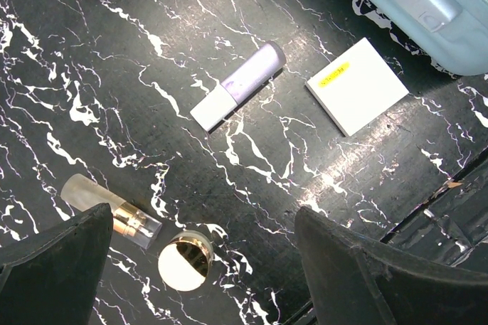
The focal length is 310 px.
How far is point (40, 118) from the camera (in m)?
0.386
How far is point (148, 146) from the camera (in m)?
0.371
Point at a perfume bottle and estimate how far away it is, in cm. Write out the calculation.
Position in the image: (136, 225)
Edges: (65, 183), (155, 236)
Size in pixels = sqrt((155 - 65)^2 + (236 - 183)^2) = 104 px
Real size: about 11.9 cm
Depth = focal length * real size / size in pixels = 310 * 11.9 / 104 = 35.5 cm
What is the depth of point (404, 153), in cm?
33.7
